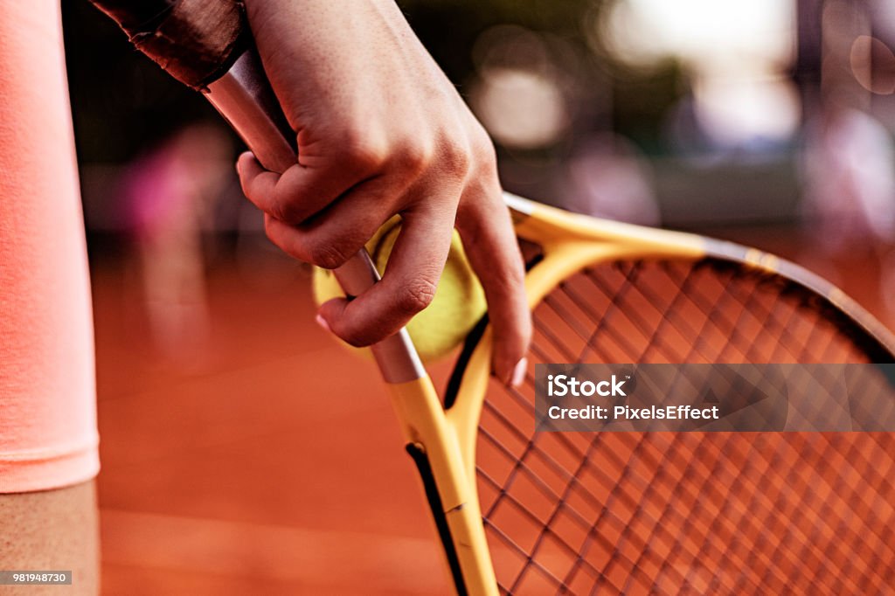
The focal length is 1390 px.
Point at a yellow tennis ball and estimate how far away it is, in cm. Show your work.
Location: (444, 305)
Endpoints: (315, 267), (480, 318)
Size in the image = √((480 - 315)² + (318 - 267)²) = 173 px
Physical size ≈ 6.6 cm
Depth = focal length × physical size / size in the image = 1390 × 6.6 / 173 = 53.0 cm
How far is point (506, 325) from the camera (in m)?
0.522
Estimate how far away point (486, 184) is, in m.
0.473
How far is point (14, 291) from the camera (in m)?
0.465
